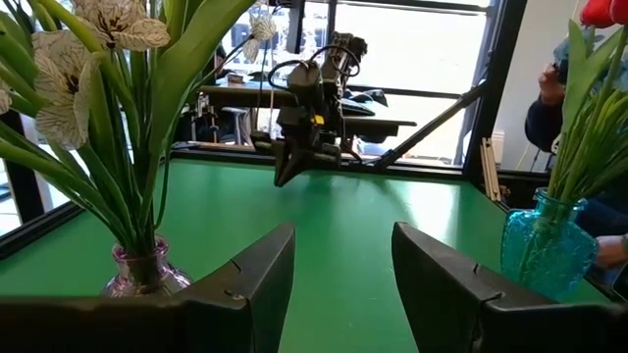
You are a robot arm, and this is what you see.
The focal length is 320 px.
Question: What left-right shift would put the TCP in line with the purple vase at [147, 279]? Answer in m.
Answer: 0.107 meters left

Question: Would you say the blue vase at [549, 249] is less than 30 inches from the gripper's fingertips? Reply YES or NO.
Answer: YES

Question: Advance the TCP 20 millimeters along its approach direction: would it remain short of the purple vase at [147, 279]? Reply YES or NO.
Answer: YES

